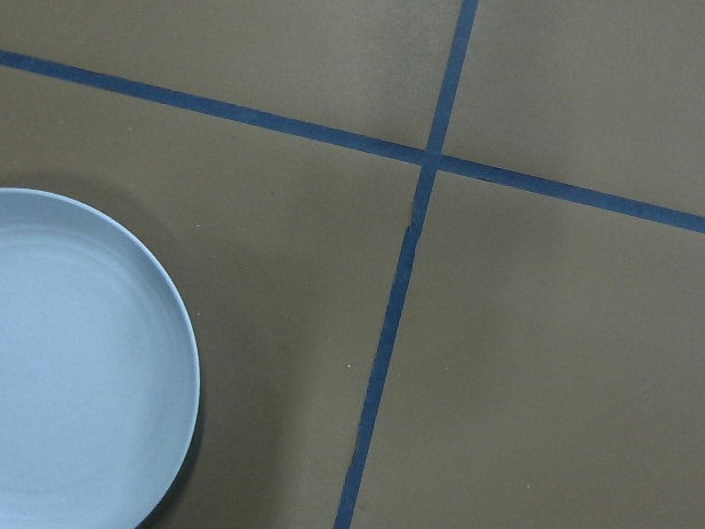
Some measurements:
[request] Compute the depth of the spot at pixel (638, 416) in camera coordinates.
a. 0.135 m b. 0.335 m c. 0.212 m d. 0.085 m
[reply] b.
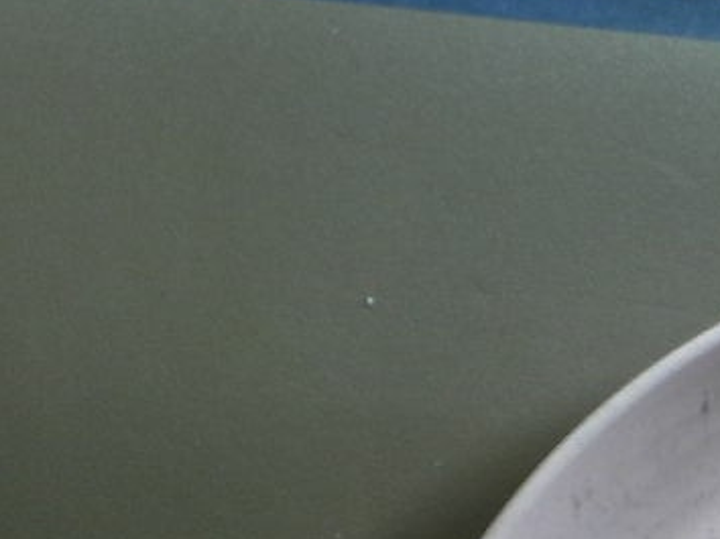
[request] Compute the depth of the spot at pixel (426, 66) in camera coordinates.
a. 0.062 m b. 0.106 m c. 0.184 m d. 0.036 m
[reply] c.
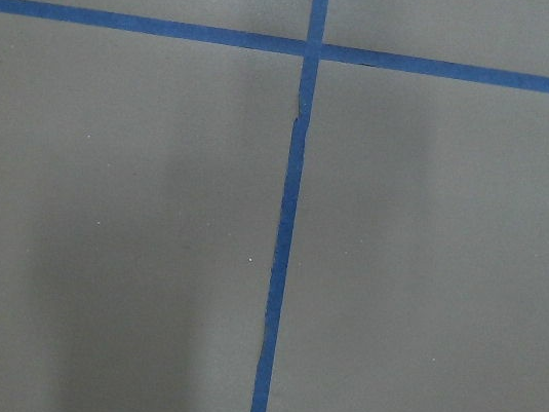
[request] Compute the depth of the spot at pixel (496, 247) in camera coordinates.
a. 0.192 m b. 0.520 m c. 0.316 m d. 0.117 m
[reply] c.
